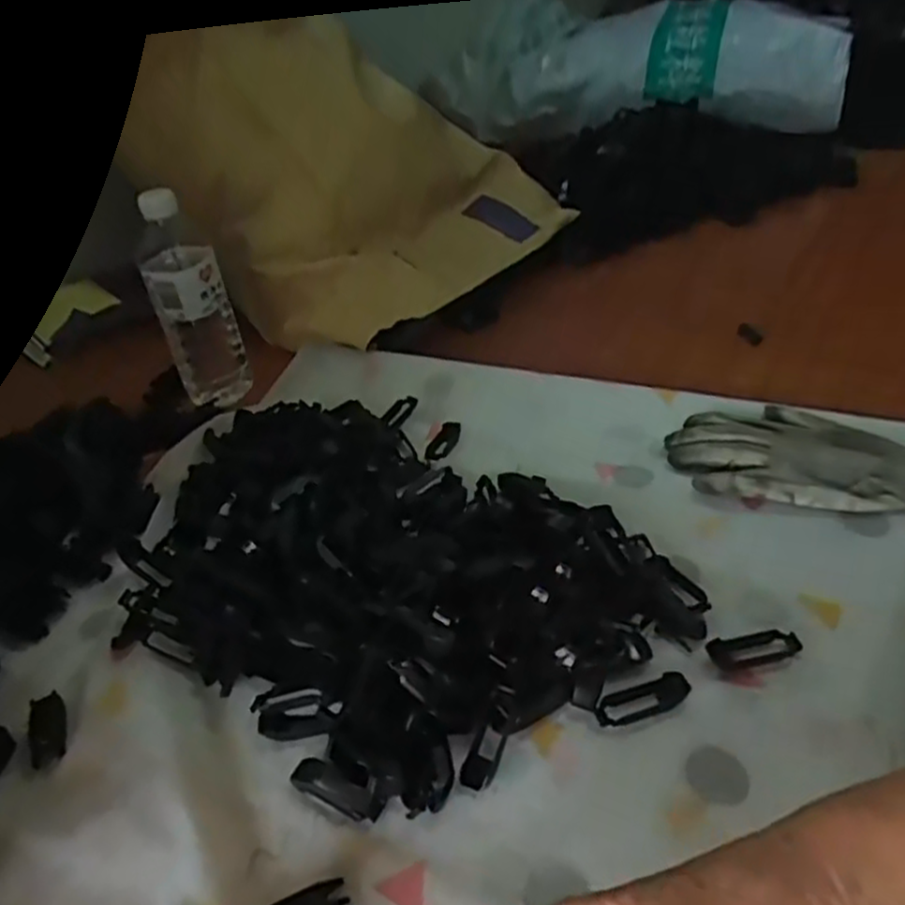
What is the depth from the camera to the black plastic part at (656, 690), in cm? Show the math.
Edges: (596, 718), (689, 683)
Physical size parallel to the image plane: about 5.8 cm
Size in pixels = sqrt((689 - 596)^2 + (718 - 683)^2) = 99 px
Focal length: about 740 px
Depth = focal length * physical size / size in pixels = 740 * 5.8 / 99 = 43.4 cm
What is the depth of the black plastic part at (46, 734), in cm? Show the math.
Edges: (47, 695), (46, 766)
Physical size parallel to the image plane: about 4.5 cm
Size in pixels = sqrt((47 - 46)^2 + (766 - 695)^2) = 71 px
Depth = focal length * physical size / size in pixels = 740 * 4.5 / 71 = 46.9 cm
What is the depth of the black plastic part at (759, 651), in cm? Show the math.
Edges: (709, 657), (801, 643)
Physical size parallel to the image plane: about 5.7 cm
Size in pixels = sqrt((801 - 709)^2 + (657 - 643)^2) = 93 px
Depth = focal length * physical size / size in pixels = 740 * 5.7 / 93 = 45.4 cm
